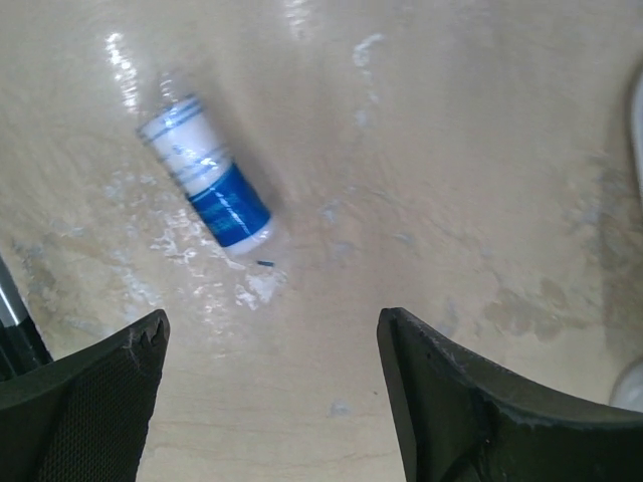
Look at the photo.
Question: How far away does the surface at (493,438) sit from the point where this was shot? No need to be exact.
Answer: Around 8 centimetres.

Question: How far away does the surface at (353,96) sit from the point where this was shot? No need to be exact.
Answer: Around 23 centimetres.

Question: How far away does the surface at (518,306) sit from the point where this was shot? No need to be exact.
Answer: Around 28 centimetres.

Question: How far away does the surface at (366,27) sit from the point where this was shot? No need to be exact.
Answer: Around 22 centimetres.

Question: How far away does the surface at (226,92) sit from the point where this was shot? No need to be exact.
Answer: Around 23 centimetres.

